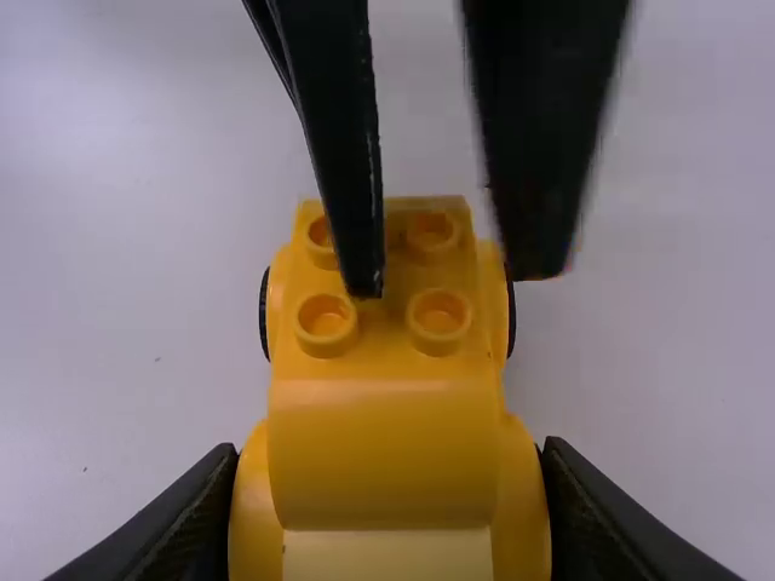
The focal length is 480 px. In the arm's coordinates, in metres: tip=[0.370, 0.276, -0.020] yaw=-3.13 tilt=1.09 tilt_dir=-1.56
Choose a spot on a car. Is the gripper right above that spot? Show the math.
Car: pixel (384, 437)
Spot straight below the gripper: (392, 470)
Gap right in the image: about 0.000 m
Gap up in the image: about -0.003 m
Image right, in the arm's axes = (cos(yaw), sin(yaw)) = (cos(-3.13), sin(-3.13)) = (-1.000, -0.012)
Image up, in the arm's axes = (-sin(yaw), cos(yaw)) = (0.012, -1.000)
Move = gap right * image right + gap up * image up = 0.000 * (-1.000, -0.012) + (-0.003) * (0.012, -1.000) = (0.000, 0.003) m
Goal = tip + move = (0.370, 0.276) + (0.000, 0.003) = (0.370, 0.279) m
Distance to move = sqrt(0.000^2 + 0.003^2) = 0.003 m
Lined up (within 0.02 m)? 0.003 < 0.02, so yes
